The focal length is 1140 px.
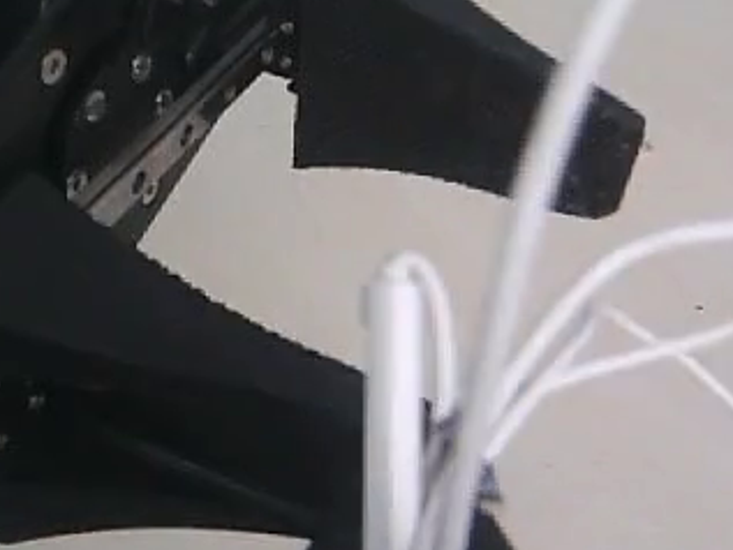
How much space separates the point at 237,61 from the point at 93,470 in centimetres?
8.9

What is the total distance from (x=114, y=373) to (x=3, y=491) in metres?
0.034

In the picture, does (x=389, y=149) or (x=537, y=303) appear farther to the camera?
(x=537, y=303)

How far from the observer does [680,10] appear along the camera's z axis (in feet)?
1.871

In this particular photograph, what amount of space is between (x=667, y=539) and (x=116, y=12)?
267 mm

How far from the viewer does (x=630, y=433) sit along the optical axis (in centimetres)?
41.2

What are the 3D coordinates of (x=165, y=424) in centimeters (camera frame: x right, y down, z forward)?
(-2.9, 2.2, 16.9)

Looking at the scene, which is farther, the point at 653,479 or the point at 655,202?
the point at 655,202

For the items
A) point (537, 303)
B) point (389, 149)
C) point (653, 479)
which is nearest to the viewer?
point (389, 149)

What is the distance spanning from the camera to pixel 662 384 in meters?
0.421

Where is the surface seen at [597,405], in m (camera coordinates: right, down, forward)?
(0.087, 0.049, 0.425)

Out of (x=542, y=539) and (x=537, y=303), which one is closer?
(x=542, y=539)

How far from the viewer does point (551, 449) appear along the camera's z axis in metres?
0.420

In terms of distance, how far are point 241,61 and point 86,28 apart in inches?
1.75

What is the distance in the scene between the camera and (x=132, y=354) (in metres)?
0.156

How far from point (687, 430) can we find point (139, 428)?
0.276m

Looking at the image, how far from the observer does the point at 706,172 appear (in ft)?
1.598

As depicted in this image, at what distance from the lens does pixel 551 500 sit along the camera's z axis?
1.331 ft

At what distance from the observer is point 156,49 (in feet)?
0.672

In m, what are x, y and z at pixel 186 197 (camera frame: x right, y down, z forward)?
(-0.098, -0.042, 0.624)

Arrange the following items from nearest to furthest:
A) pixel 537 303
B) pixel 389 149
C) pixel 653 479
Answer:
pixel 389 149 → pixel 653 479 → pixel 537 303

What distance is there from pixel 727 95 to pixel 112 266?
412 millimetres

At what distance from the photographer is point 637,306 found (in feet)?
1.478
